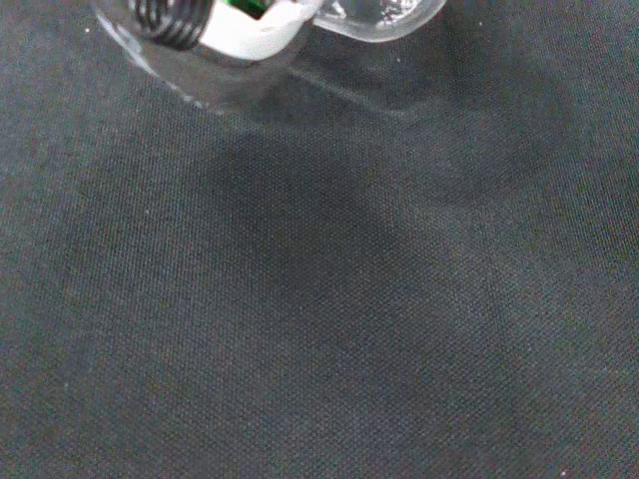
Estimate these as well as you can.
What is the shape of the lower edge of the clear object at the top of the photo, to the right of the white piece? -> Its lower edge is rounded.
Is the cloth seen at 319,300 nearer to the camera than the spot seen at 385,16, or the other way round? -> The cloth
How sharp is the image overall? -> The image is somewhat soft and grainy, with limited fine detail.
Which one is more in the foreground, the spot at pixel 33,359 or the spot at pixel 488,230? -> The spot at pixel 33,359
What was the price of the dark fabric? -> The photo cannot tell.
Can you tell me whether the spot at pixel 620,30 or the spot at pixel 63,170 is closer to the camera? -> The spot at pixel 63,170
How far is the spot at pixel 290,236 from me, looking through this camera? No need to be exact. -> 131 mm
